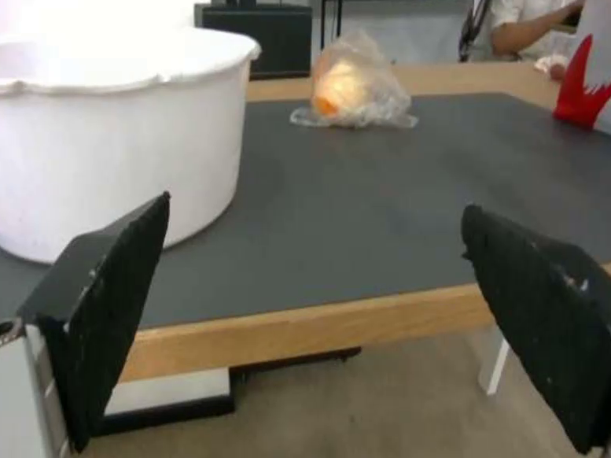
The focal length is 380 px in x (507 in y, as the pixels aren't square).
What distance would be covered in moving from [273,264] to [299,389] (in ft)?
3.33

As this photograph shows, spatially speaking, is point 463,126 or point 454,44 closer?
point 463,126

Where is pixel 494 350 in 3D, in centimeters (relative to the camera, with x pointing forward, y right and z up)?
(124.5, 59.6, -28.8)

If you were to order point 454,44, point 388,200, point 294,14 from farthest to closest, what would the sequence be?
1. point 454,44
2. point 294,14
3. point 388,200

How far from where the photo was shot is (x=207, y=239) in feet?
0.95

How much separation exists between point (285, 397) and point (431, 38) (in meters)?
2.87

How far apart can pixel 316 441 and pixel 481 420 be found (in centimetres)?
50.2

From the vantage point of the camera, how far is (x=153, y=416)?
1081 mm

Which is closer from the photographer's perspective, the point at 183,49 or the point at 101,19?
the point at 183,49

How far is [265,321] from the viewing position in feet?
0.78

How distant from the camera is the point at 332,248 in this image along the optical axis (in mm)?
292

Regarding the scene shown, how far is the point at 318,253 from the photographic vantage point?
0.937 ft

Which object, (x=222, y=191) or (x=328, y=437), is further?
(x=328, y=437)

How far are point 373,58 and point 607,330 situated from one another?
1.468 ft

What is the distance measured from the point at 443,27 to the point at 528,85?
2829 millimetres

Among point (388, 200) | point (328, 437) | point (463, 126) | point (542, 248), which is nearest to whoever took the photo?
point (542, 248)

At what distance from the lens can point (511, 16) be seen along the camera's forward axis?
1967 mm

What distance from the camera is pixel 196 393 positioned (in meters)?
1.11

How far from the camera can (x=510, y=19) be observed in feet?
6.45

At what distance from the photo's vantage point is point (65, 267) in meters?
0.09

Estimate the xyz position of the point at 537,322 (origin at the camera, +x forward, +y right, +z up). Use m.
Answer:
(0.098, 0.058, -0.017)

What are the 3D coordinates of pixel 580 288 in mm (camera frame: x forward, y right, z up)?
(87, 61, -10)

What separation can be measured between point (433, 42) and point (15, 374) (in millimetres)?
3631
